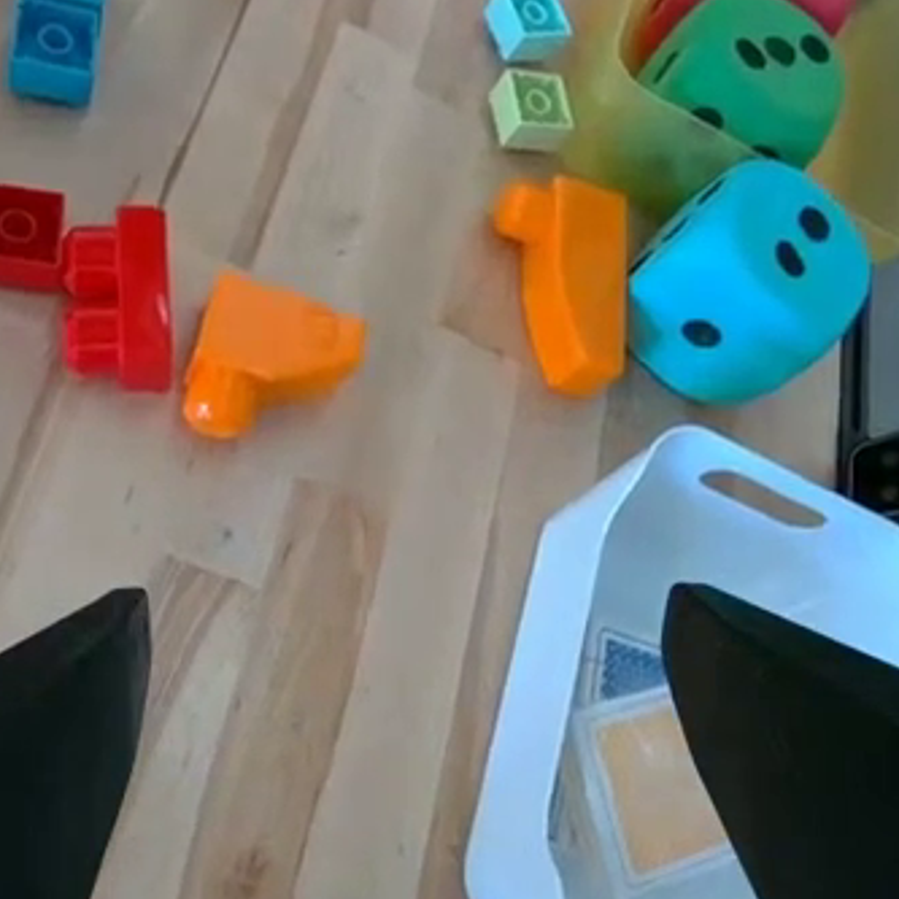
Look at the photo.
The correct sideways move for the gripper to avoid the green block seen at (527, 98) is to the left.
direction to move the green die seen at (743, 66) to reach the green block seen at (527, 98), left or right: left
